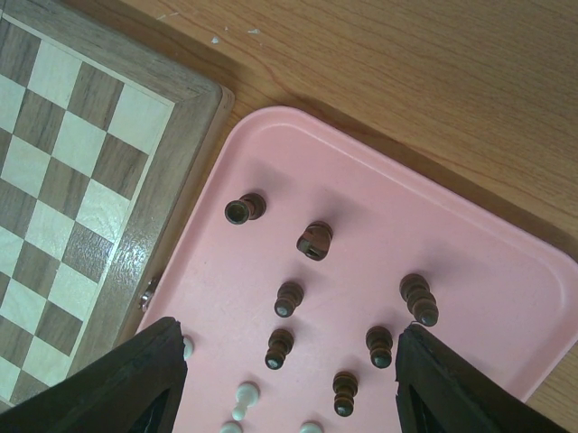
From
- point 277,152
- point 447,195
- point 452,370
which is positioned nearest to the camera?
point 452,370

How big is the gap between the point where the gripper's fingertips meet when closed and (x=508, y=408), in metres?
0.05

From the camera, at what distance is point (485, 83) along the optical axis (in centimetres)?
18.8

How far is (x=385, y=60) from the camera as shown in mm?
196

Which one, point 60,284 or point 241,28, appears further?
point 60,284

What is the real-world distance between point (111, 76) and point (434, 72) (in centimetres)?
18.2

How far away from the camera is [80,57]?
20.3cm

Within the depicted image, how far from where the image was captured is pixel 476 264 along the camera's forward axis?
0.20 metres

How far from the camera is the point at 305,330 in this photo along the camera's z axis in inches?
8.94

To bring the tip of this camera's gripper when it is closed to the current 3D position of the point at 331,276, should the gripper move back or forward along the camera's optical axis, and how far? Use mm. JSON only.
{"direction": "forward", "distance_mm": 123}

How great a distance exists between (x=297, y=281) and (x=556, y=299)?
14.7 centimetres

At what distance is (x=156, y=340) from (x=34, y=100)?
8.30 inches

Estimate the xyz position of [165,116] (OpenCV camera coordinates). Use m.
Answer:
(-0.070, -0.056, 0.199)

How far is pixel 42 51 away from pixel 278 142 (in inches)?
5.88

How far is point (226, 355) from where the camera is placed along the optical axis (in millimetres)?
241

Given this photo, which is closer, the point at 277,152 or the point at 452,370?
the point at 452,370

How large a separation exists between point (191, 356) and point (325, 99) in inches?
7.57

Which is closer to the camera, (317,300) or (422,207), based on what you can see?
(422,207)

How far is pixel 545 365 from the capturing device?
0.19 m

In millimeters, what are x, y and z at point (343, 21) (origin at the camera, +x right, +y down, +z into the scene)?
(30, -109, 197)

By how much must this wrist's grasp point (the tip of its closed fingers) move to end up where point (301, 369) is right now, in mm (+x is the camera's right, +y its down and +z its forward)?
(7, 67, 137)

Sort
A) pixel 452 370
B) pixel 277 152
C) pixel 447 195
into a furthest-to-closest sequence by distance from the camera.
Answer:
pixel 277 152 > pixel 447 195 > pixel 452 370

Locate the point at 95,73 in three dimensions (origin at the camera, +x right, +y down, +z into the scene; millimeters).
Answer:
(-112, -83, 203)

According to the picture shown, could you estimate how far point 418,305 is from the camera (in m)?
0.18

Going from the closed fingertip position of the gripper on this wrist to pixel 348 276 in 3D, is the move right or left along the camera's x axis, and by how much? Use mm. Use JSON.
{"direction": "right", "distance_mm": 35}

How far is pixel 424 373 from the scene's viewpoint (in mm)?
74

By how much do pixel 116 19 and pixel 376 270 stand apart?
0.738 ft
